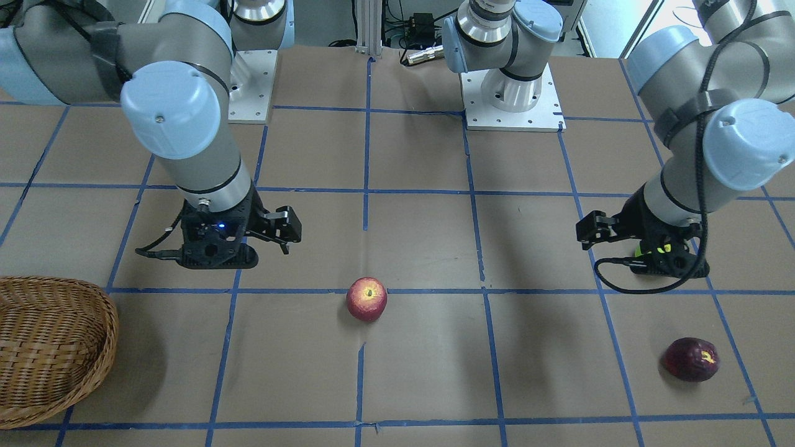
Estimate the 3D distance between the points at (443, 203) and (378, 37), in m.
0.514
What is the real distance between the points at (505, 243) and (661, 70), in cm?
50.4
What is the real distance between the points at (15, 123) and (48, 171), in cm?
19.0
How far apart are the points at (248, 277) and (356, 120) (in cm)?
46.7
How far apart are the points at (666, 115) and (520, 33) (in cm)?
55.3
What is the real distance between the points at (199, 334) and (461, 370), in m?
0.485
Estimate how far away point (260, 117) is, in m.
1.052
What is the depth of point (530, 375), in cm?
78.8
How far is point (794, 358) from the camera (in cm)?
82.7
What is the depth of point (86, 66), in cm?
42.5
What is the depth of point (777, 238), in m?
0.958
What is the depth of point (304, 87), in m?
1.122
